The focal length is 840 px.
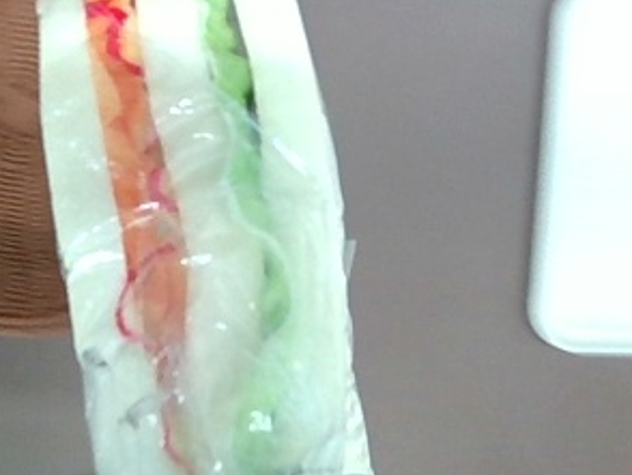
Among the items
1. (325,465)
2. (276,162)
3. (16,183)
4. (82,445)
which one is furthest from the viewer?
(82,445)

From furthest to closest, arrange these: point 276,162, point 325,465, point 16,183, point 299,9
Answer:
point 16,183 → point 299,9 → point 276,162 → point 325,465

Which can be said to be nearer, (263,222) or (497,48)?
(263,222)

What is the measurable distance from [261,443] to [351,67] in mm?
456

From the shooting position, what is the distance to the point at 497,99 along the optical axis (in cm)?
55.6

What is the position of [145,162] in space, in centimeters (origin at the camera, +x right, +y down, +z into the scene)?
(-2.9, -1.3, 14.3)

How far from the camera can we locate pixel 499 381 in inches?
24.61

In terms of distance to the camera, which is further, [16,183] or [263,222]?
[16,183]

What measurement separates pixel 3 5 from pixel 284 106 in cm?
45.5

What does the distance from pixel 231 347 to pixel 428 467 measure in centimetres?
55.7

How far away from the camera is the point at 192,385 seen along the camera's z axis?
124 mm

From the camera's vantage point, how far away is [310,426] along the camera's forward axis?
0.126 m

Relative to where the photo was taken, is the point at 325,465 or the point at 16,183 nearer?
the point at 325,465

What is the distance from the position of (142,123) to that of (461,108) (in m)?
0.437

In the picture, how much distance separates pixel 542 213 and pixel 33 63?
36.2cm

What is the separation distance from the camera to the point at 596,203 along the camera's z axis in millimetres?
574

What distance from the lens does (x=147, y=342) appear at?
127mm

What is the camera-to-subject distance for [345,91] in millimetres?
559

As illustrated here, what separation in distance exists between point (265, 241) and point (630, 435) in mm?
571

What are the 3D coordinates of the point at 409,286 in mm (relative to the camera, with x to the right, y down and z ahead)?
(67, 34, 604)

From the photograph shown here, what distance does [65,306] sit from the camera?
1.854 ft

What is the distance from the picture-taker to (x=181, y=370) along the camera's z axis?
0.125 meters

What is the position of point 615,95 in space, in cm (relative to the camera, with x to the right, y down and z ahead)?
(19.9, -9.4, 54.8)
